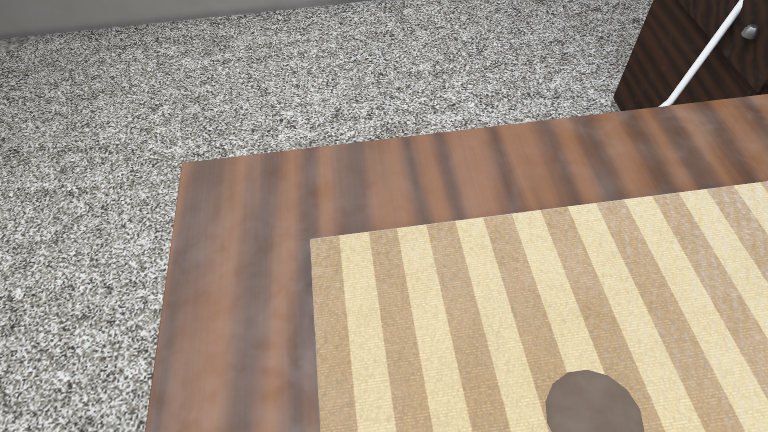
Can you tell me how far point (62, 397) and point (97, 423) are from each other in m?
0.112

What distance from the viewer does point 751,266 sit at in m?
0.448

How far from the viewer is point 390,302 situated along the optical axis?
0.439 m

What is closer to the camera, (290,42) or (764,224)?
(764,224)

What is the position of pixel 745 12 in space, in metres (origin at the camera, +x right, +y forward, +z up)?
(0.741, 1.061, 0.417)

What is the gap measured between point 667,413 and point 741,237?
191mm

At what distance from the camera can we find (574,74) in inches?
68.11

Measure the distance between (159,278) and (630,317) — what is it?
3.866 ft

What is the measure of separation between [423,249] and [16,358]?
1184 mm

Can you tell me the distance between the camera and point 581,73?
1732 millimetres

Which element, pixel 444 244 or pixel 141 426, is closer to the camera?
pixel 444 244

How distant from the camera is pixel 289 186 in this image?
53.6cm

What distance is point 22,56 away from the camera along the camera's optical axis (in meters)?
1.893

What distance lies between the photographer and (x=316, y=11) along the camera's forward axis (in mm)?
2003

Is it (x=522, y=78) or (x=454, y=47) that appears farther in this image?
(x=454, y=47)

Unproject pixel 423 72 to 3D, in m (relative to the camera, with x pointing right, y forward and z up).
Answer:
(0.135, 1.762, 0.489)

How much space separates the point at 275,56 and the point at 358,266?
1554 mm

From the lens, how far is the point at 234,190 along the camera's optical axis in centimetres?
53.5

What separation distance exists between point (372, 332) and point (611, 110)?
1.462 metres

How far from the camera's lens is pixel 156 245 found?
1372mm

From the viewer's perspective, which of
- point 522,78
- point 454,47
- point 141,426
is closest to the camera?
point 141,426

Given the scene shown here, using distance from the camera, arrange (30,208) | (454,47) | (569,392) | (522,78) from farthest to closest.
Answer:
(454,47) → (522,78) → (30,208) → (569,392)

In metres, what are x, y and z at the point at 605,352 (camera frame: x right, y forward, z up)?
(0.174, 0.407, -0.107)
